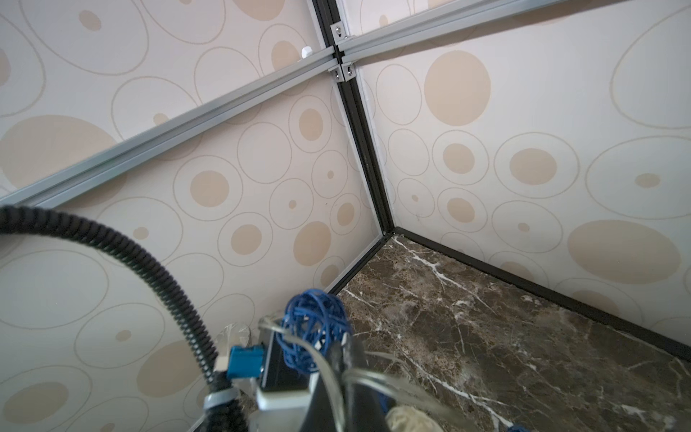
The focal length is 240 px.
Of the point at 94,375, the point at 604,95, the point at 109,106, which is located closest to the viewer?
the point at 604,95

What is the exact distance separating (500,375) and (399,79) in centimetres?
47.5

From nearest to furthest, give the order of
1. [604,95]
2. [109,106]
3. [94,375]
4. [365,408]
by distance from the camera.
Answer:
[365,408], [604,95], [109,106], [94,375]

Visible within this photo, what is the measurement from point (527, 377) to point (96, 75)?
0.681m

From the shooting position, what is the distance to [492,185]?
42.1 centimetres

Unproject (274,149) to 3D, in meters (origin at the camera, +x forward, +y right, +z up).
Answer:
(0.460, -0.132, 0.116)

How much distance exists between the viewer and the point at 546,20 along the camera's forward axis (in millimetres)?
264

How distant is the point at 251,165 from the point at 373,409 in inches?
17.23

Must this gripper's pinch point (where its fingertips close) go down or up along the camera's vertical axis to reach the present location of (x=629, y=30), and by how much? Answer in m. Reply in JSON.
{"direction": "up", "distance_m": 0.214}

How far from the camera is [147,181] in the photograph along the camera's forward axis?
351 millimetres

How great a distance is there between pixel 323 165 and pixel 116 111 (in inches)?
13.32

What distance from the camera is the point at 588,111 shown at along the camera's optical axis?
0.281 m

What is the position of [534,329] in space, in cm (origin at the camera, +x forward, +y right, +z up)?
(38.6, 30.6, -17.1)

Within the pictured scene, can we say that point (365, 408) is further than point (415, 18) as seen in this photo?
No

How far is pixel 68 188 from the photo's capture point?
11.35 inches

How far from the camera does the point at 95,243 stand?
89mm

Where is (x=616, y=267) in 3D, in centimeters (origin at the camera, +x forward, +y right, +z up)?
(35.1, 39.8, -7.2)

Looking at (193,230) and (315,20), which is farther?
(315,20)

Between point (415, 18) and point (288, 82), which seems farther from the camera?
point (288, 82)

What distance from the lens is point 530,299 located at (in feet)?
1.379

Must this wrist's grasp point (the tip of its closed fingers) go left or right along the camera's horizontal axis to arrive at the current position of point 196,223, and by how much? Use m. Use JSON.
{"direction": "left", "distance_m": 0.249}

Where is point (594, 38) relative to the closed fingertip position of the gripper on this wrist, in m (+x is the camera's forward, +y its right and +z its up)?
(0.151, 0.256, 0.219)

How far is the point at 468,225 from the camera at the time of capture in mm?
508

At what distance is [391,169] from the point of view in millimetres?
585

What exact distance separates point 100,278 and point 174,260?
0.088 m

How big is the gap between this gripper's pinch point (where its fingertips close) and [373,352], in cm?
39.5

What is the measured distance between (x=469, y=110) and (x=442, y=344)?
36.3 cm
